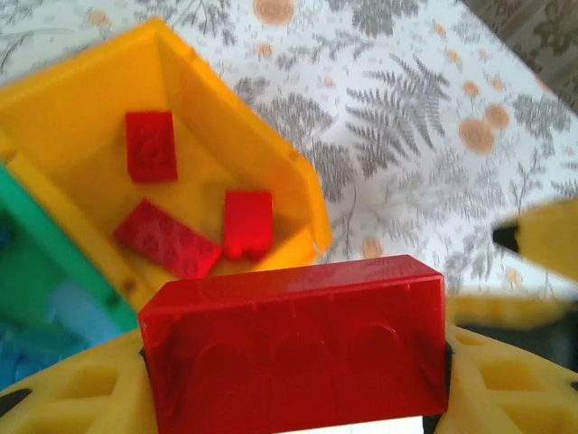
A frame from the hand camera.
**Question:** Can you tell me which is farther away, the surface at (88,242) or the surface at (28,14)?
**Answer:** the surface at (28,14)

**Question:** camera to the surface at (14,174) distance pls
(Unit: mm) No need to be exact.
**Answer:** 167 mm

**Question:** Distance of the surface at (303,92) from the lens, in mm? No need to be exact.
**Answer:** 320 mm

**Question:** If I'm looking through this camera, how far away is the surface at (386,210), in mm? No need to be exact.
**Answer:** 302 mm

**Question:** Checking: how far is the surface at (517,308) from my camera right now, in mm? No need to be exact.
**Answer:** 130 mm

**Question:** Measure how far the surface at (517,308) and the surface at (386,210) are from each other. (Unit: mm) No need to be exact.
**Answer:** 176 mm

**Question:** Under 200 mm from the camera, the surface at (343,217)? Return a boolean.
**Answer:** false

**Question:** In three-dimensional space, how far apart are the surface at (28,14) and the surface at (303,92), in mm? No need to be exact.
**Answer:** 231 mm

